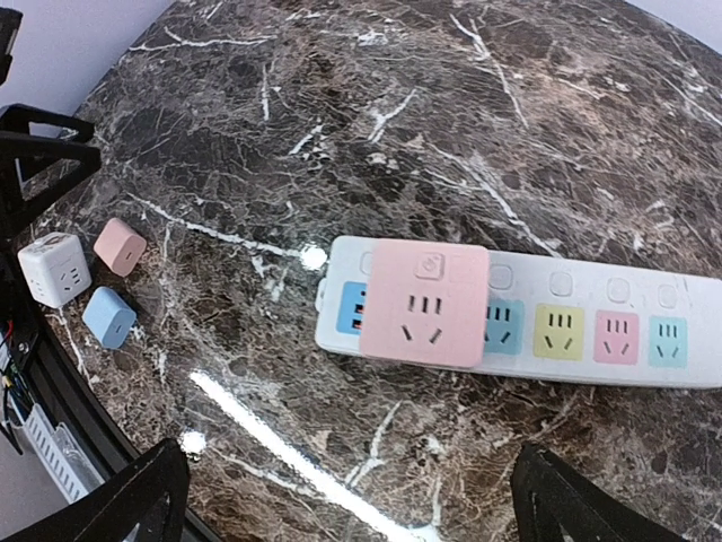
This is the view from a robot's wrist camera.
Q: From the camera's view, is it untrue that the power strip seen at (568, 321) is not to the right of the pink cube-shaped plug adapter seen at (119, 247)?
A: Yes
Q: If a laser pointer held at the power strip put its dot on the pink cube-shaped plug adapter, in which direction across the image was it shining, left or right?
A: Left
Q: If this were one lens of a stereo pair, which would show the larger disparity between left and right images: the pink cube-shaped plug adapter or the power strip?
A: The power strip
